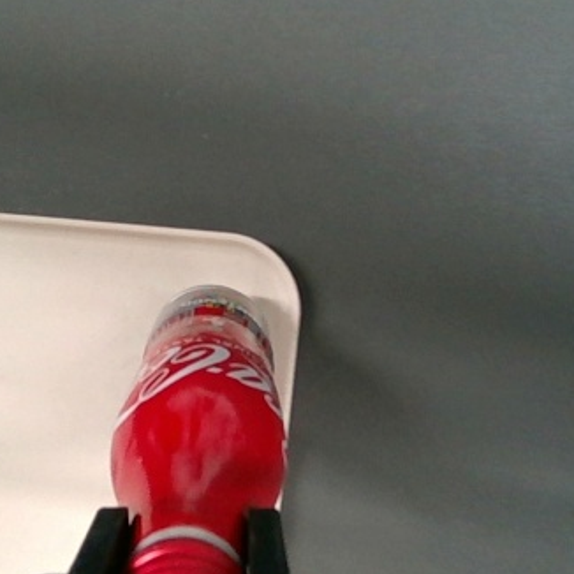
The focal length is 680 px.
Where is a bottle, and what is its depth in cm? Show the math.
Location: (199, 444)
Opposite edges: (116, 499), (275, 500)
Span in the image = √((275 - 116)² + (500 - 499)²) = 159 px
Real span ≈ 4.1 cm
Distance from the camera = focal length · real span / span in the image = 680 · 4.1 / 159 = 17.5 cm
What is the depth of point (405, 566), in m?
0.324
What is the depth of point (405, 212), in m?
0.313
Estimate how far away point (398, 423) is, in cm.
32.0
